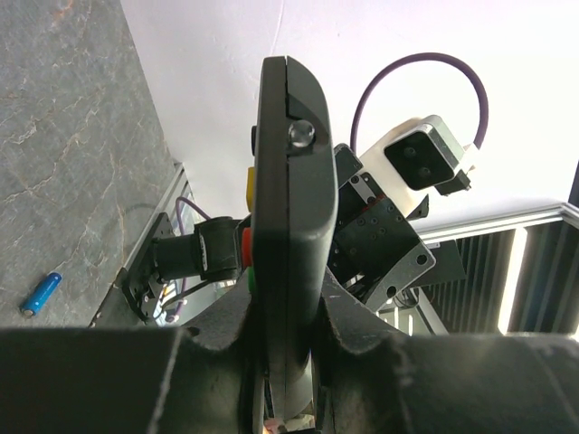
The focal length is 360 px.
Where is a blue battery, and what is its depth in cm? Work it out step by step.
Location: (33, 305)
Edges: (24, 315), (59, 274)
Span in the image = sqrt((59 - 24)^2 + (315 - 274)^2) = 54 px
True span: about 4.1 cm
Depth = focal length * true span / span in the image = 360 * 4.1 / 54 = 27.3 cm
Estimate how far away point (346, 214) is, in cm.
27.4
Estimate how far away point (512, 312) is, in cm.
309.2
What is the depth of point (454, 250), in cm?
103.9
